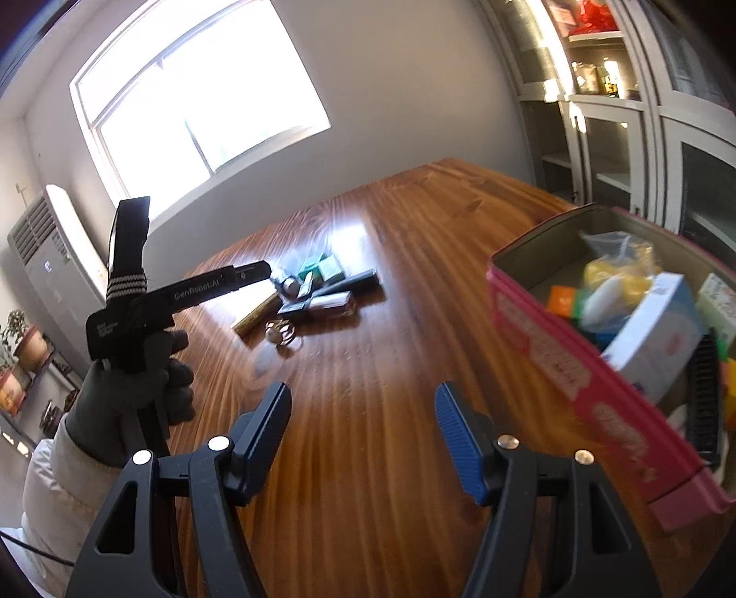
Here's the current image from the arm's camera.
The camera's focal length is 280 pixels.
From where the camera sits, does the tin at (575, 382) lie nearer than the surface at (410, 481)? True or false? true
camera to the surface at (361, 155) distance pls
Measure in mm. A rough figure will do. 1191 mm
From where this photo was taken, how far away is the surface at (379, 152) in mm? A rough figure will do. 1187 mm
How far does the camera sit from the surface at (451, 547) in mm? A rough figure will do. 110 mm
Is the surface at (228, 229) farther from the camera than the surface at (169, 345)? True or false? true
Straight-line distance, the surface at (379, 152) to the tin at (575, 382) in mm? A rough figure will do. 1331 mm
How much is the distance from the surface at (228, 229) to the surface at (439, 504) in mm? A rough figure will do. 1539 mm
